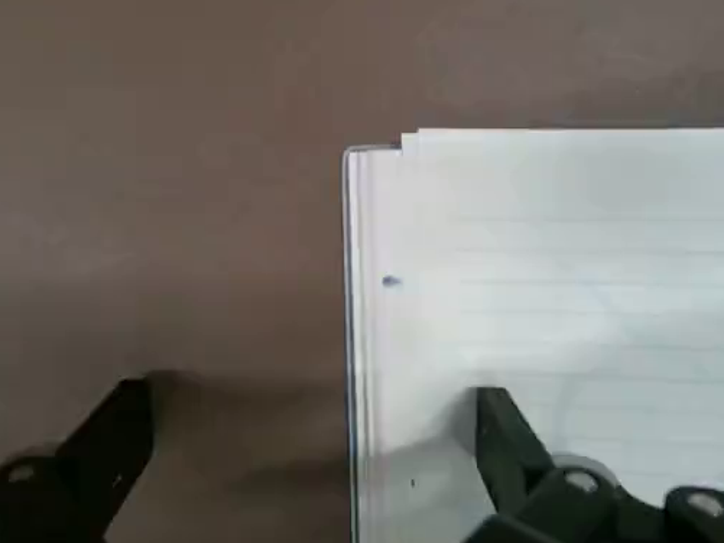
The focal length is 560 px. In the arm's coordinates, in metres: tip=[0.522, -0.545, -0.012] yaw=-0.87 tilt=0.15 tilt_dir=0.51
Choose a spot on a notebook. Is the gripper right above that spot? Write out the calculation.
Notebook: at (612, 275)
Spot straight below the gripper: (316, 391)
Offset right in the picture: about 0.076 m
Offset up in the picture: about 0.034 m
Picture right, in the arm's axes = (cos(yaw), sin(yaw)) = (cos(-0.87), sin(-0.87)) = (0.645, -0.764)
Picture up, in the arm's axes = (-sin(yaw), cos(yaw)) = (0.764, 0.645)
Move = offset right * picture right + offset up * picture up = 0.076 * (0.645, -0.764) + 0.034 * (0.764, 0.645) = (0.075, -0.036) m
Goal = tip + move = (0.522, -0.545) + (0.075, -0.036) = (0.597, -0.581) m
Distance to move = sqrt(0.075^2 + (-0.036)^2) = 0.083 m
Lined up (within 0.02 m)? 0.083 >= 0.02, so no
